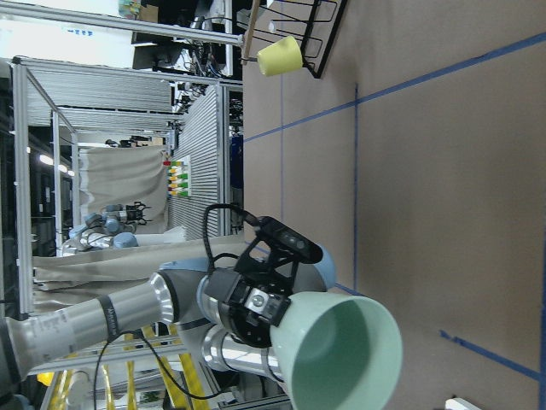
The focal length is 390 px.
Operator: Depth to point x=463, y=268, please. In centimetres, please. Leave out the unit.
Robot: 57
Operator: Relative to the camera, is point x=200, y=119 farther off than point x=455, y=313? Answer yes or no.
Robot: yes
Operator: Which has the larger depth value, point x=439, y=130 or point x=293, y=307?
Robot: point x=439, y=130
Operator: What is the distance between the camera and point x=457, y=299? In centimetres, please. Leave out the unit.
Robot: 58
